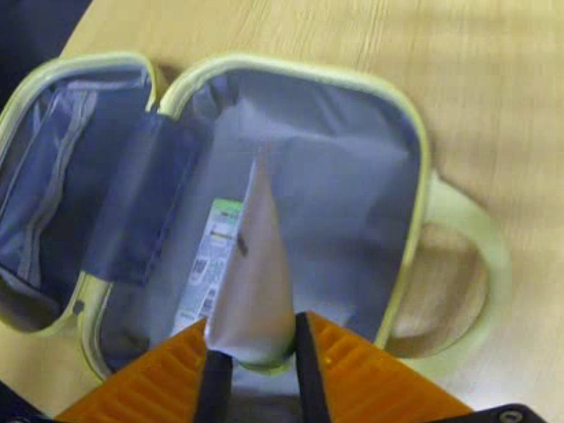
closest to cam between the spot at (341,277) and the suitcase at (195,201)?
spot at (341,277)
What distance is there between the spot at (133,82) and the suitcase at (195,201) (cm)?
14.9
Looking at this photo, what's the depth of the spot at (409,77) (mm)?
353
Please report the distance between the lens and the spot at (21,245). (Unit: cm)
37.4
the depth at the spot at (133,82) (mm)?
388
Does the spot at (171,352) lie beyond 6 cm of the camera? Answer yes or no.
yes
